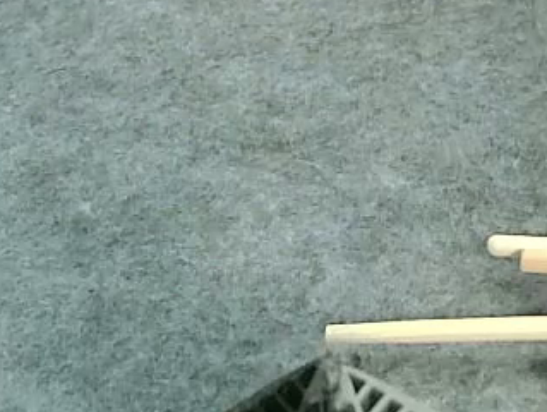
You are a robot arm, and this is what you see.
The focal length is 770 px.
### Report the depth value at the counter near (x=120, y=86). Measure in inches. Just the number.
10.0

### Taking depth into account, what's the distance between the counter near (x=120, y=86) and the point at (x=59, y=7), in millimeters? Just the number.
47

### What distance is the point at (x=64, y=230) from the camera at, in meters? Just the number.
0.228

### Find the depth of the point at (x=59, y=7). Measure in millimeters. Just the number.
280

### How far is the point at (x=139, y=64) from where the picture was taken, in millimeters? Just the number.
257

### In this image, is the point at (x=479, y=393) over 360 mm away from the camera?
no

